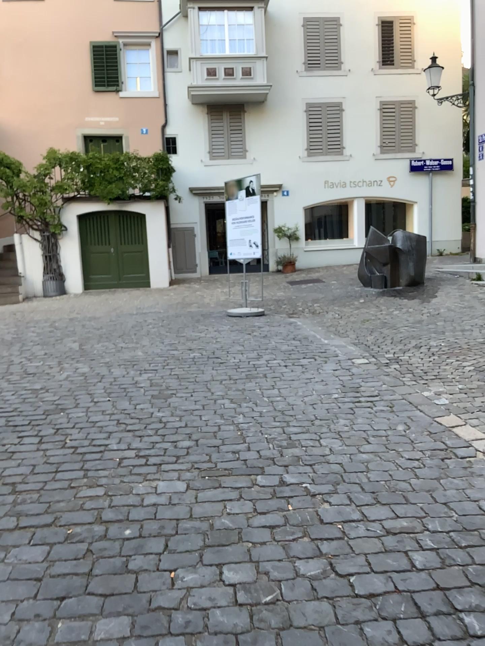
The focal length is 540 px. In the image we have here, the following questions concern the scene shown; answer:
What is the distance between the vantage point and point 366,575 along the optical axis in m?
2.05

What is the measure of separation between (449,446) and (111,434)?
6.98 feet

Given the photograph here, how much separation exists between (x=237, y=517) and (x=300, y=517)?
0.29 meters

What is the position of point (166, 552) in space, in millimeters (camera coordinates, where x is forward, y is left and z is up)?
(2217, 306, -970)

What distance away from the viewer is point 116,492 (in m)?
2.76

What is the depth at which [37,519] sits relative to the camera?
2.51m

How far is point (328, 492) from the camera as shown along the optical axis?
2.69m

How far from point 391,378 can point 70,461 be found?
109 inches

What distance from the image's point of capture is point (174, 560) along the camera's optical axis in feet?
7.10

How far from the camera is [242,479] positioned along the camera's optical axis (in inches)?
113

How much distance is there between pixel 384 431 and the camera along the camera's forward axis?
11.4ft

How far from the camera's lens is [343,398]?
4176 mm

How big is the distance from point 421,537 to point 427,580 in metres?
0.30

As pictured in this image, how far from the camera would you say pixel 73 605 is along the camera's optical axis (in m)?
1.91

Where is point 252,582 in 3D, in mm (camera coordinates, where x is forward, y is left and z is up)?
(2008, -41, -991)

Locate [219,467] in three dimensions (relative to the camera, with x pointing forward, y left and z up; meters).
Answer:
(3.03, 0.12, -0.84)
